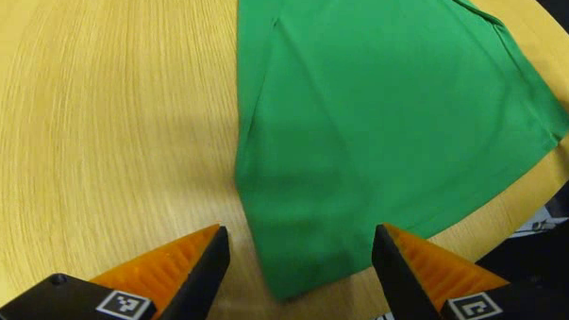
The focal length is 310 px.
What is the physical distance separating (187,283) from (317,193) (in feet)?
0.302

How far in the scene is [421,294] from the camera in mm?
87

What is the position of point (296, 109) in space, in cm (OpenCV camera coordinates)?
(0.7, -3.5, 18.4)

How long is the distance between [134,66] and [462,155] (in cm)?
24.1

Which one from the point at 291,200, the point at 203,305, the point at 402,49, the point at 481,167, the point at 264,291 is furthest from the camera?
the point at 402,49

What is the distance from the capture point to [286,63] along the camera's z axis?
197 mm

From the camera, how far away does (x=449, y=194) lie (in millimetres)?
177

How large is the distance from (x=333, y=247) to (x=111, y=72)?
188 mm

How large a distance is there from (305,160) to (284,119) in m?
0.032

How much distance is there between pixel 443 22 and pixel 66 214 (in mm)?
365

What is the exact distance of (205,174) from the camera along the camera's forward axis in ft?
0.529

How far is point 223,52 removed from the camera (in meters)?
0.196

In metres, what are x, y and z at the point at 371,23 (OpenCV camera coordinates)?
(0.075, -0.133, 0.228)

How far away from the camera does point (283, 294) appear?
0.467ft

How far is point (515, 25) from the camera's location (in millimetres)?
293

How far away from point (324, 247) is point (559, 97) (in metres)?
0.346

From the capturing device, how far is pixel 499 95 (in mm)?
221

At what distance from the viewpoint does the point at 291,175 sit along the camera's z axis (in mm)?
168

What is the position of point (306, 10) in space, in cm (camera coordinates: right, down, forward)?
(1.7, -14.0, 22.2)

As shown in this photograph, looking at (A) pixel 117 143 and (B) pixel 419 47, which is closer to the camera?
(A) pixel 117 143

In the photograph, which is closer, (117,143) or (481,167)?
(117,143)

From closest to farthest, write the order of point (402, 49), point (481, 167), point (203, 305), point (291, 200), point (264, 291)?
point (203, 305), point (264, 291), point (291, 200), point (481, 167), point (402, 49)

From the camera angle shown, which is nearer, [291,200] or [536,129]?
[291,200]
